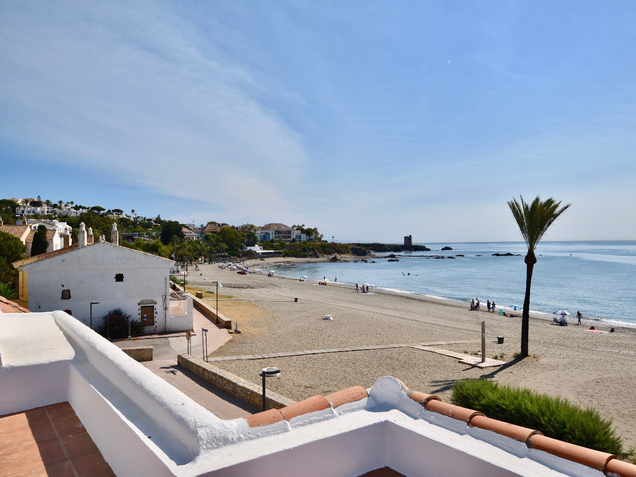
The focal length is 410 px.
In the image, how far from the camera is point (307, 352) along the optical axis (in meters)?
18.5

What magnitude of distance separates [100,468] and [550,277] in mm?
82205

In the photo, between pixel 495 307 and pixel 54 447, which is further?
pixel 495 307

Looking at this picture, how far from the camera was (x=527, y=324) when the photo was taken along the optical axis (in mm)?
17505

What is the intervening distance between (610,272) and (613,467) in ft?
298

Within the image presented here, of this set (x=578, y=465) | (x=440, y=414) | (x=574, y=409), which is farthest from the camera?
(x=574, y=409)

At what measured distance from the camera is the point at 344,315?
3162 centimetres

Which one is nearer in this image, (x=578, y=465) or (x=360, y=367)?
(x=578, y=465)

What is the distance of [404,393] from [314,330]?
73.1ft

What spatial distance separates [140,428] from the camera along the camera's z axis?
96.4 inches

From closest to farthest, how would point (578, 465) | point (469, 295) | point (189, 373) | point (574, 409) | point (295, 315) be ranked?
point (578, 465), point (574, 409), point (189, 373), point (295, 315), point (469, 295)

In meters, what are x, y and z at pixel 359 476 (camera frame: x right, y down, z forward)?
(0.26, 1.46, 2.52)

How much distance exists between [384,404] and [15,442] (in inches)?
110

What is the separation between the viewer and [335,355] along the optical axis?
1807 centimetres

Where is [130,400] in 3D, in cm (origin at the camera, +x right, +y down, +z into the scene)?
(-129, 112, 289)

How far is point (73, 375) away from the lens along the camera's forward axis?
3.84m

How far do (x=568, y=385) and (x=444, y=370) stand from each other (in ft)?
13.9

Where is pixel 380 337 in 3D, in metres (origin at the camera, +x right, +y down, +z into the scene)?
(3.57, 5.60, 23.14)

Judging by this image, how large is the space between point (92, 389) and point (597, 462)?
11.1 ft

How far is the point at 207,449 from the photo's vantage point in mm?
2045

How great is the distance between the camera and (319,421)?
101 inches

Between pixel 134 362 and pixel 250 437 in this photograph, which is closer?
pixel 250 437

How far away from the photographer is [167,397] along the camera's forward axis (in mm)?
2440
